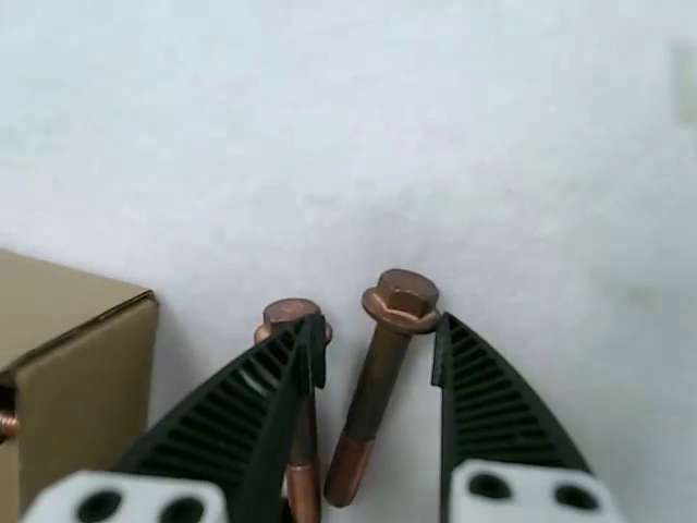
[request] How far is it from the spot at [375, 418] over to the spot at [396, 412]? I need it in inches.
[reply] About 0.4 in.
[request] The spot at [375, 418] is less than 9.1 in from camera, true? (Y/N)
[reply] Y.
[request] Which has more distance from the camera: the spot at [611, 337] or the spot at [482, 361]?
[reply] The spot at [611, 337].
[request] Say whether the spot at [630, 145] sits closer to the lens than the spot at [396, 412] does. (Y/N)
[reply] Y.
